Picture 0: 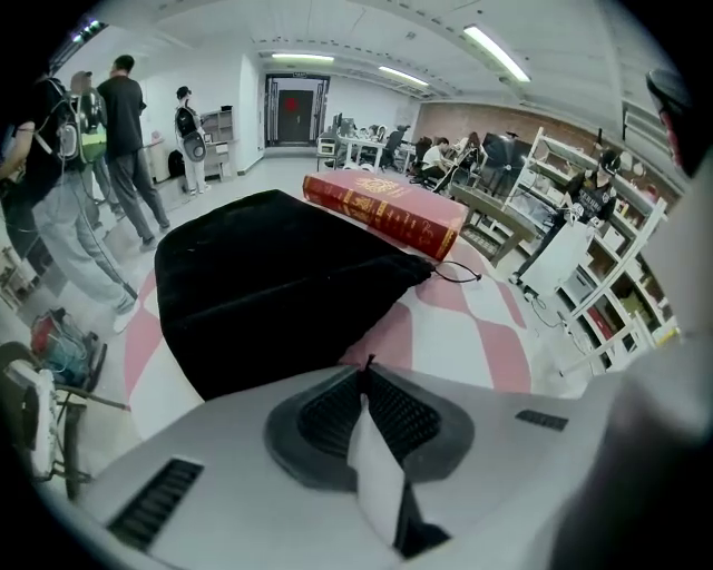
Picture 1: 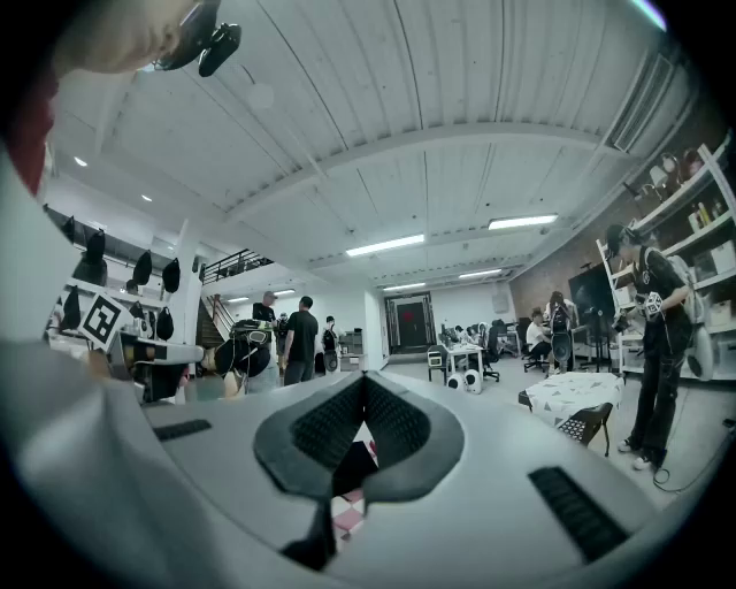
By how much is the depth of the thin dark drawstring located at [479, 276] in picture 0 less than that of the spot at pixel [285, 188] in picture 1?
1377 millimetres
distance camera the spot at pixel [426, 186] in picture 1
approximately 1937 millimetres
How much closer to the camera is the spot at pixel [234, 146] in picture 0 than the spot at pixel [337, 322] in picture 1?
2466 millimetres
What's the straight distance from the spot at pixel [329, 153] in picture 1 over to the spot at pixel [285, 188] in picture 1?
approximately 576 millimetres
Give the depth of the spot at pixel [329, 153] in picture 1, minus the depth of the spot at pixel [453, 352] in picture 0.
1320 millimetres
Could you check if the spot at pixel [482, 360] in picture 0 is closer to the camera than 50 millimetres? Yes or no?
no
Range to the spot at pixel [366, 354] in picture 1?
approximately 4123 millimetres
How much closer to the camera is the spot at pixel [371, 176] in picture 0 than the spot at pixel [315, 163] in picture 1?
981 millimetres
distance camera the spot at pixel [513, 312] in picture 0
approximately 172 millimetres
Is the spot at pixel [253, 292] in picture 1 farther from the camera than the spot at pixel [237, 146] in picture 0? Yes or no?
yes
